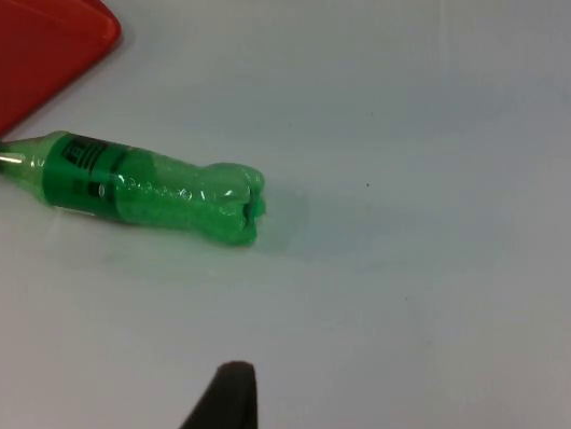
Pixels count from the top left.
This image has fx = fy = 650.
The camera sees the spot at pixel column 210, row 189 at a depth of 46.6 cm.
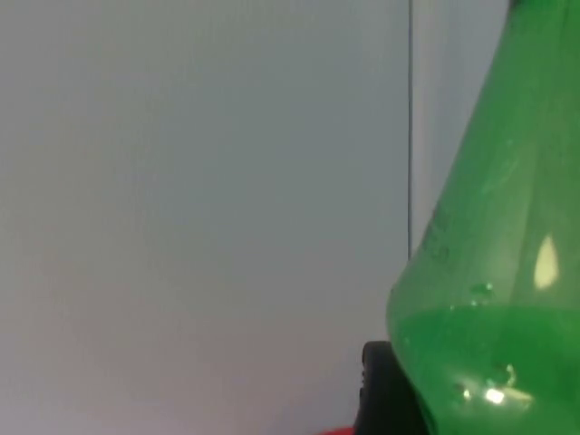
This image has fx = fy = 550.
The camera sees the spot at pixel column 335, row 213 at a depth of 33.0 cm.
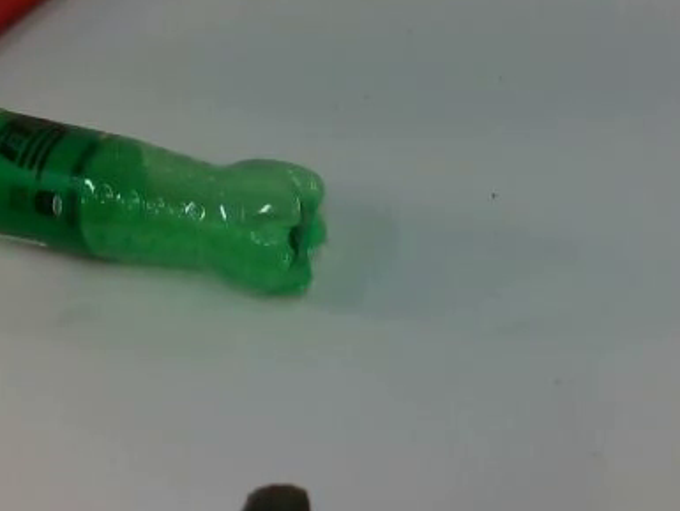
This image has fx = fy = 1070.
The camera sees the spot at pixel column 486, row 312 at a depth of 48.0 cm.
